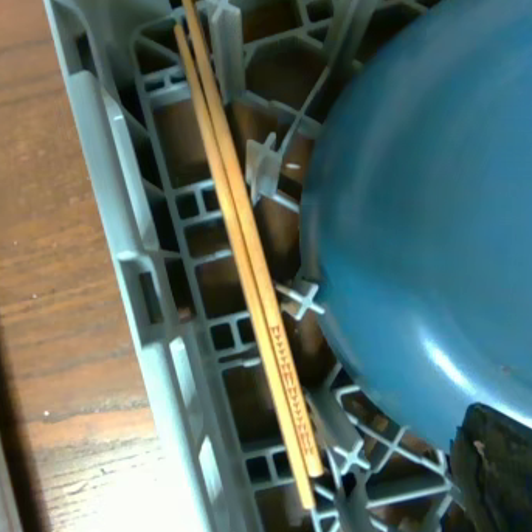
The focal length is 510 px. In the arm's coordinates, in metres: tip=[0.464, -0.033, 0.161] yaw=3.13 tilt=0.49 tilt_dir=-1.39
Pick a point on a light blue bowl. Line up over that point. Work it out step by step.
Light blue bowl: at (501, 194)
Spot straight below the gripper: (230, 356)
Gap right in the picture ~ 0.087 m
Gap up in the picture ~ 0.061 m
Picture right, in the arm's axes = (cos(yaw), sin(yaw)) = (cos(3.13), sin(3.13)) = (-1.000, 0.012)
Picture up, in the arm's axes = (-sin(yaw), cos(yaw)) = (-0.012, -1.000)
Move = gap right * picture right + gap up * picture up = 0.087 * (-1.000, 0.012) + 0.061 * (-0.012, -1.000) = (-0.088, -0.060) m
Target = tip + move = (0.464, -0.033) + (-0.088, -0.060) = (0.376, -0.093) m
Length of the move = sqrt((-0.088)**2 + (-0.060)**2) = 0.107 m
Lined up before the move (within 0.02 m)? 0.107 >= 0.02, so no
